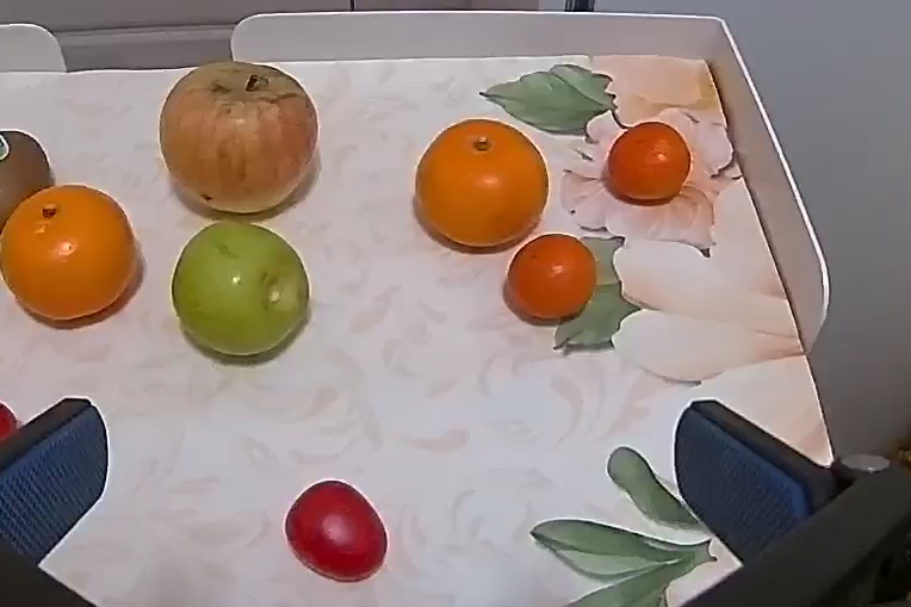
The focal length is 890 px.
(1) A sideways reach starts at the kiwi at 4,167 and ends at the red tomato at 335,533. Which image direction is that, right or left?
a) right
b) left
Solution: a) right
(2) If you scanned the image starting at its right edge, which would you reach last, the kiwi at 4,167 or the green apple at 242,296?
a) the kiwi
b) the green apple
Solution: a) the kiwi
(3) If you crop this photo from the bottom edge upward, is the kiwi at 4,167 the last of the two to be cut away, compared with the red tomato at 335,533?
a) yes
b) no
Solution: a) yes
